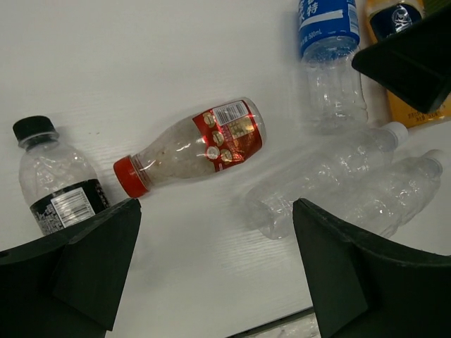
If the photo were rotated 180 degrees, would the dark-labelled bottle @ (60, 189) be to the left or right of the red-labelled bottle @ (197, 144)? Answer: right
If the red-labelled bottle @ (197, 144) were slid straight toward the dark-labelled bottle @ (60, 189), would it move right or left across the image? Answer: left
